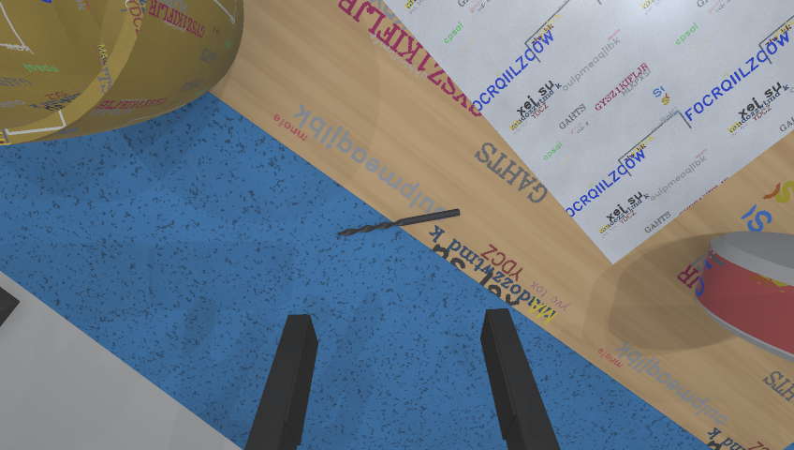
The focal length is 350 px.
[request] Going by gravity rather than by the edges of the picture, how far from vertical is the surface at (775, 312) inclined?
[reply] roughly 20°
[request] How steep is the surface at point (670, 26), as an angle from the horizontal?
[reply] roughly 0°
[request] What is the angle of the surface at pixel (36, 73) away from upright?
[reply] roughly 13°
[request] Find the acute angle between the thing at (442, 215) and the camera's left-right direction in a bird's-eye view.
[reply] roughly 11°
